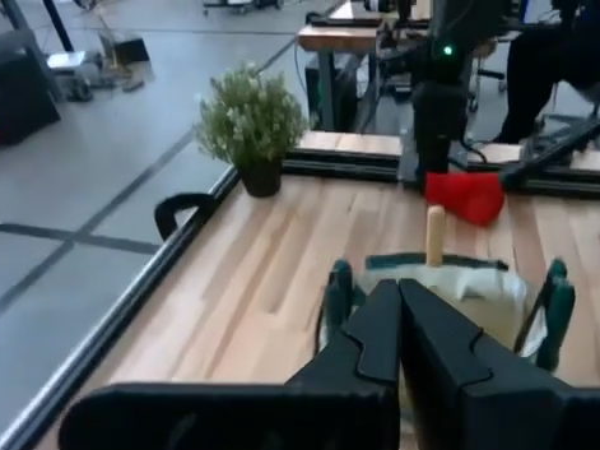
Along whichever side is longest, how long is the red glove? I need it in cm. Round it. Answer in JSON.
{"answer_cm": 12}
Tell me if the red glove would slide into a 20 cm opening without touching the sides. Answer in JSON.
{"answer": true}
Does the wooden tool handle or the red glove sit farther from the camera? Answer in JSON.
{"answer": "red glove"}
